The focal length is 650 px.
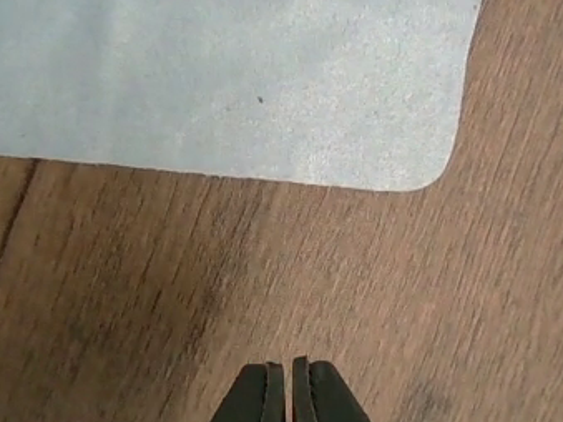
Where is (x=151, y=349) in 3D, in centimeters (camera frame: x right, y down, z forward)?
(-2.5, 2.7, 12.9)

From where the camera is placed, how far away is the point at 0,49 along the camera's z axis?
115 mm

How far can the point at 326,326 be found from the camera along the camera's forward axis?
13.4 centimetres

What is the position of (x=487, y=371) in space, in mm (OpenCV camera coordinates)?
(44, 34, 141)

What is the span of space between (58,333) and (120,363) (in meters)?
0.013

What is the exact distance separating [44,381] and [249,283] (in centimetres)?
4.3

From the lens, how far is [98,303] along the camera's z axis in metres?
0.126

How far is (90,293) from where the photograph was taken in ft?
0.412

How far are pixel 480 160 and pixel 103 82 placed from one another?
7.6cm

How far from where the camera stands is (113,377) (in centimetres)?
12.9

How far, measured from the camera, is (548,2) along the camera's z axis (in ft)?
0.423

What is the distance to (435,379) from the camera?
0.140 m

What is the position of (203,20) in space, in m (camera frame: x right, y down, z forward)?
(-0.015, -0.036, 0.120)

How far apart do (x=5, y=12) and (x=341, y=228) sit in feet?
0.245

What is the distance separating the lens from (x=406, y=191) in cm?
13.1

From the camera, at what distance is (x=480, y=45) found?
128 millimetres

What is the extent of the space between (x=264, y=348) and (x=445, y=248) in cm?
4.2
